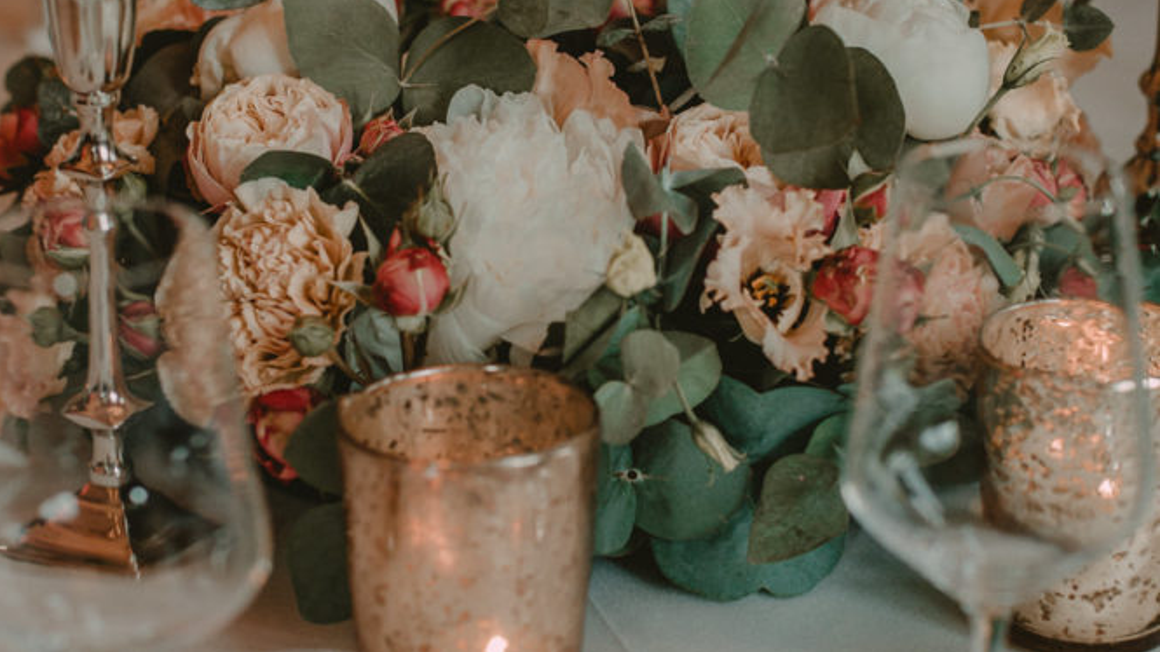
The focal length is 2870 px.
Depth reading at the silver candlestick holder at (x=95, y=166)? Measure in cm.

89.5 centimeters

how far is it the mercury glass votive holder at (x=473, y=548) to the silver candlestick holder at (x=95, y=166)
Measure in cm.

18.4 centimeters

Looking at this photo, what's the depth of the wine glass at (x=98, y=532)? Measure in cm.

78.7 centimeters

